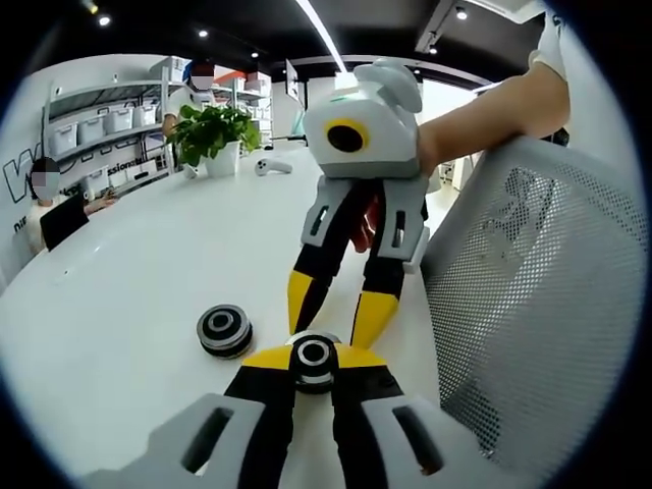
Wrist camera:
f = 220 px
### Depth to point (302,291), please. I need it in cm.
Looks like 15.1cm.

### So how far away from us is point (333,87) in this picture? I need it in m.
It's roughly 4.428m from the lens.

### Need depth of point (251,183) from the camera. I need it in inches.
That's 22.5in.

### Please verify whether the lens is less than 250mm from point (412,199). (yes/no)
yes

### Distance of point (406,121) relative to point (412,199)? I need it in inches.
~2.0in

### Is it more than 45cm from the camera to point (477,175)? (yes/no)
no

